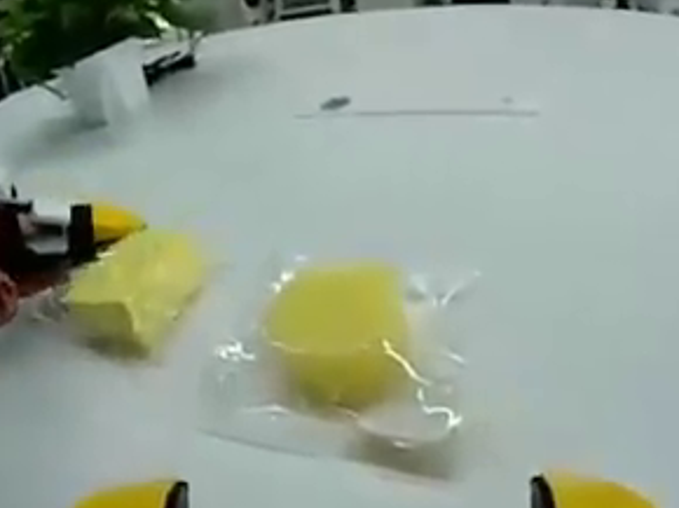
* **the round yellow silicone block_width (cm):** 7
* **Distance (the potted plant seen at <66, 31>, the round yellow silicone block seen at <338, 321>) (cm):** 69
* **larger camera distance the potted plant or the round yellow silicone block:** potted plant
